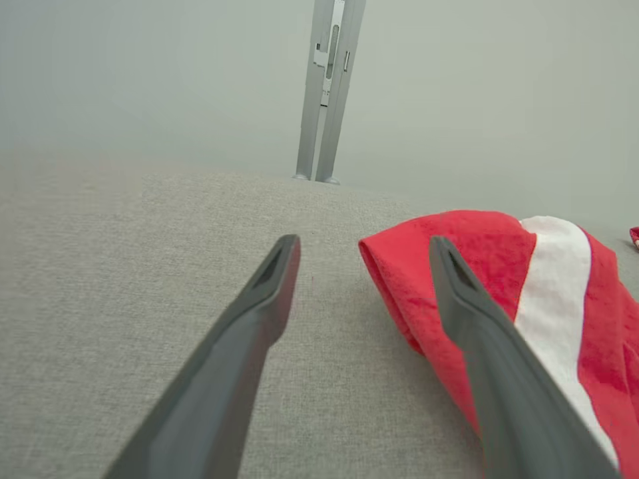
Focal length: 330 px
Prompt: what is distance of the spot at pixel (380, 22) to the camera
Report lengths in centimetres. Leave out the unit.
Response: 55.3

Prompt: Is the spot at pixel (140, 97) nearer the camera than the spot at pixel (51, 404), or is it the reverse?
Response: spot at pixel (51, 404)

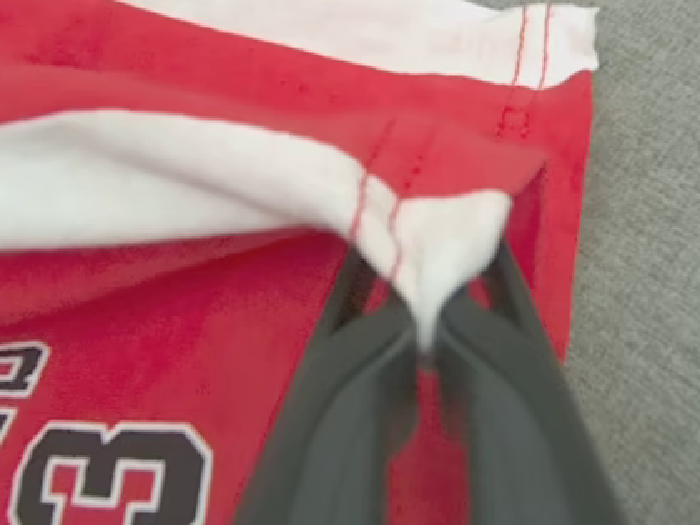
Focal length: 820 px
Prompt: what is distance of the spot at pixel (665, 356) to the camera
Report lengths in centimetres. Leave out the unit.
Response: 15.8

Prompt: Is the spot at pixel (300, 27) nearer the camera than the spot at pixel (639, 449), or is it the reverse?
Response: spot at pixel (639, 449)

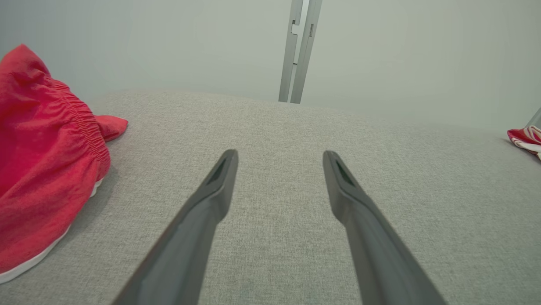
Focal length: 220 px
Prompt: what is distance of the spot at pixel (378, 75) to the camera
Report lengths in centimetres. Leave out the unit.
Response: 69.7

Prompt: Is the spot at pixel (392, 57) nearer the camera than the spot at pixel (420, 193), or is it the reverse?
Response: spot at pixel (420, 193)

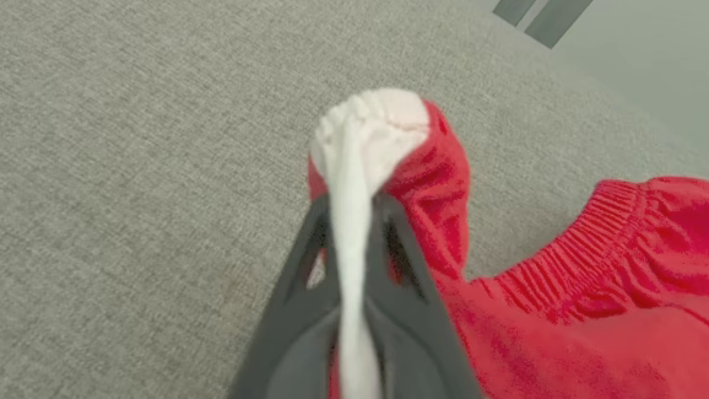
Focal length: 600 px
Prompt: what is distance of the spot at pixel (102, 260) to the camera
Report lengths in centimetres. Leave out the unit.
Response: 15.3

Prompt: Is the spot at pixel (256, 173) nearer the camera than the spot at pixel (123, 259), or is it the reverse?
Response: spot at pixel (123, 259)

